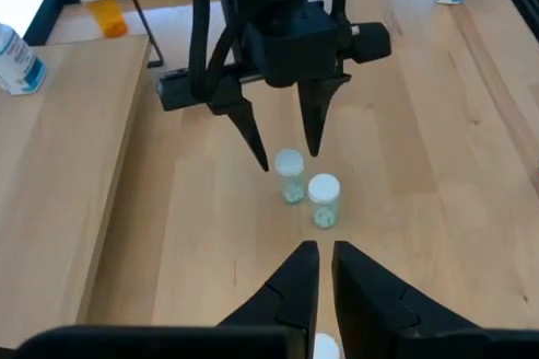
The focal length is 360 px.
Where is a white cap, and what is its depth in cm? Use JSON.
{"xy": [324, 187], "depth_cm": 30.2}
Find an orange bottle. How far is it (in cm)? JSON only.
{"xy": [114, 25], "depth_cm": 54.0}
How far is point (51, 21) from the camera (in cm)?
58.0
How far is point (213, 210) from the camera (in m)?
0.371
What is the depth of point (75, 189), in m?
0.344
